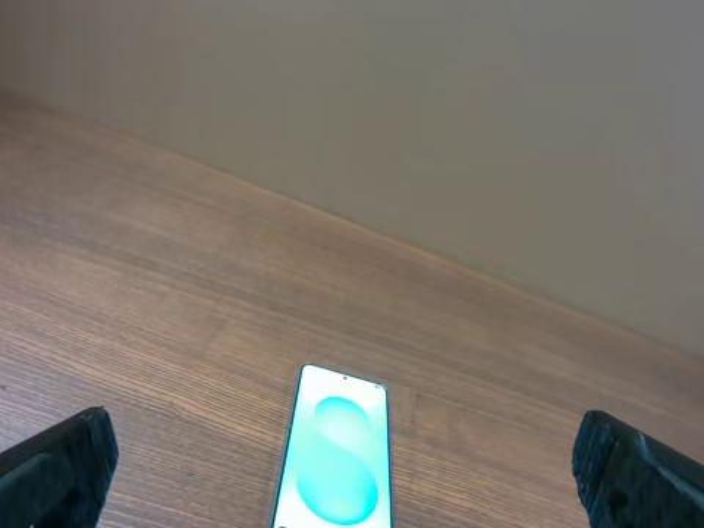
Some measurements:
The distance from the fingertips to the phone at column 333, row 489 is 21 cm.
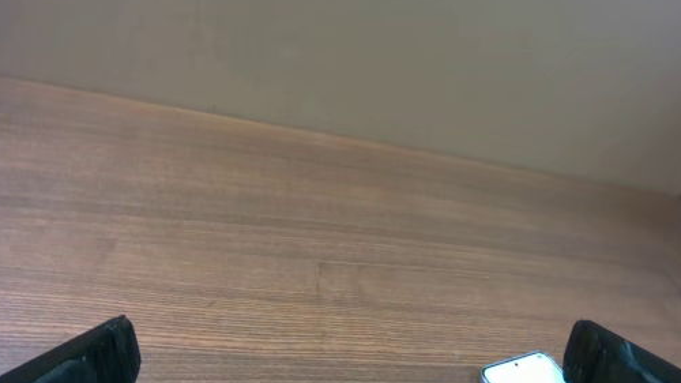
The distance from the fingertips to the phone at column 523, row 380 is 28 cm.
